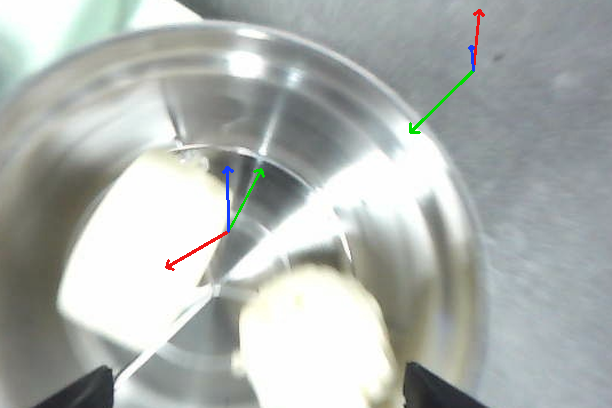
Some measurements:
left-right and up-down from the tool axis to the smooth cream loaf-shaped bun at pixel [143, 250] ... Left by 35 mm, up by 19 mm.
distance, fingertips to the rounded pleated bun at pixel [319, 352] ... 47 mm.
